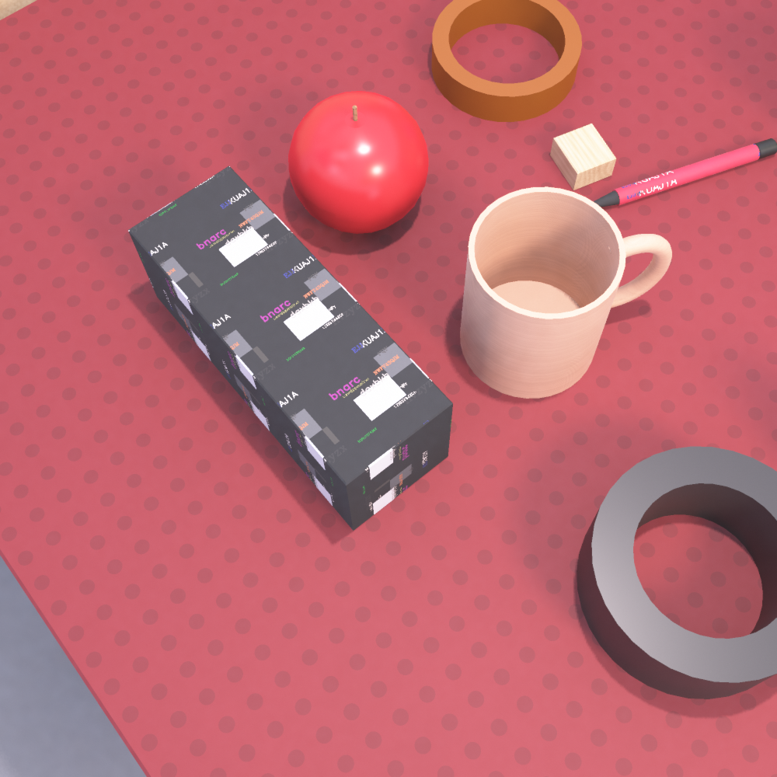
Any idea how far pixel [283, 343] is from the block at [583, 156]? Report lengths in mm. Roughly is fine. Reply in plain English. Going straight from pixel [283, 343] to the block at [583, 156] covers 240 millimeters.
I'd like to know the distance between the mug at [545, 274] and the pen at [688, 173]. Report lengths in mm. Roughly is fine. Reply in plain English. The distance of the mug at [545, 274] from the pen at [688, 173] is about 120 millimeters.
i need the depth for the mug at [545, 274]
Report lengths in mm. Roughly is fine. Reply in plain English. The estimated depth of the mug at [545, 274] from the camera is 590 millimeters.
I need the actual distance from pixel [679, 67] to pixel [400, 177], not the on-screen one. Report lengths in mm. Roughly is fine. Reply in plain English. In the real scene, pixel [679, 67] and pixel [400, 177] are separated by 237 millimeters, point to point.
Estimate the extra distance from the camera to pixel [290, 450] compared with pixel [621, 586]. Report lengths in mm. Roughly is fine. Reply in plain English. The camera's distance to pixel [290, 450] is greater than its distance to pixel [621, 586] by 71 millimeters.
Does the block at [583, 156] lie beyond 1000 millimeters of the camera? No
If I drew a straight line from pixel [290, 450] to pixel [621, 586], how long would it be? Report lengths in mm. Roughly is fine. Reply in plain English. Straight-line distance, pixel [290, 450] to pixel [621, 586]: 188 millimeters.
